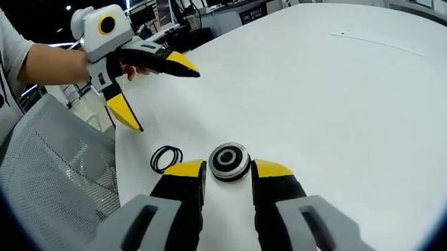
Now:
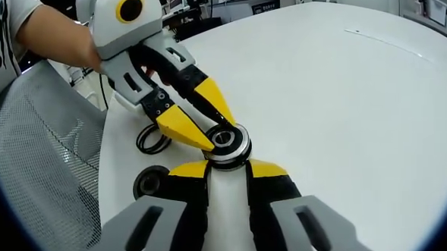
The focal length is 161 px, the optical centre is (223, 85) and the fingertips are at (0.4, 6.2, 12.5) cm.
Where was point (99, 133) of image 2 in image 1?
[110, 156]
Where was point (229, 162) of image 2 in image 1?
[232, 176]
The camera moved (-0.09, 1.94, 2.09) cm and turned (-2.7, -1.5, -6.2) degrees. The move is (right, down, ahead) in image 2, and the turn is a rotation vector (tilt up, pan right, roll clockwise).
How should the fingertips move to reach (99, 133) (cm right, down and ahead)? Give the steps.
In image 1: (110, 156)
Lens distortion: too large to triangulate
Estimated depth ≈ 21.9 cm
Right of the camera ≈ -22.5 cm
Down from the camera ≈ 8.7 cm
From the fingertips = (right, down, depth) - fingertips = (-22.5, 8.7, 21.9) - (0.4, 6.2, 12.5) = (-22.9, 2.5, 9.4) cm
Between the fingers? no
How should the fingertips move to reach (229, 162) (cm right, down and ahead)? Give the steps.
In image 1: (232, 176)
Lens distortion: too large to triangulate
Estimated depth ≈ 11.6 cm
Right of the camera ≈ 0.5 cm
Down from the camera ≈ 6.0 cm
From the fingertips = (right, down, depth) - fingertips = (0.5, 6.0, 11.6) - (0.4, 6.2, 12.5) = (0.1, -0.2, -0.9) cm
Between the fingers? yes
